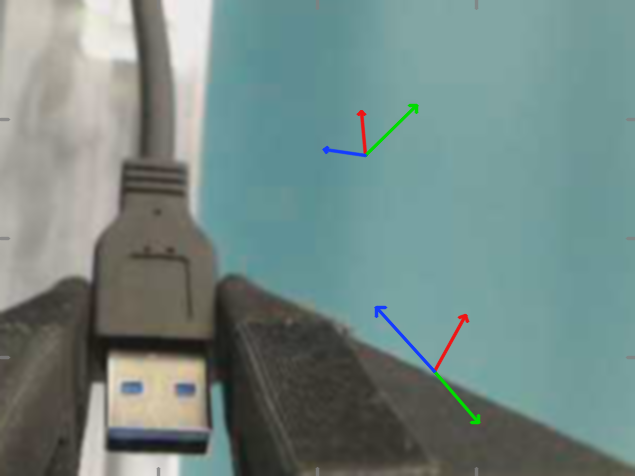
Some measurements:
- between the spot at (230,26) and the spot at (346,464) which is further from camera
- The more distant is the spot at (230,26).
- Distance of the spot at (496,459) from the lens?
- I'd say 3.6 in.
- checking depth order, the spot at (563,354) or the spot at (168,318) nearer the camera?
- Should be the spot at (168,318).
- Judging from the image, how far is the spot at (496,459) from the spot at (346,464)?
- Roughly 0.4 in in a straight line.
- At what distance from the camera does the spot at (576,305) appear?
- Close to 11.9 in.
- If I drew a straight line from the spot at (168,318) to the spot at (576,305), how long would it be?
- Just about 6.4 in.
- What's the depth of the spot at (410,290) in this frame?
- Roughly 11.7 in from the viewpoint.
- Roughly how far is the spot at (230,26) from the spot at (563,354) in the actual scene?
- I get 4.0 in.
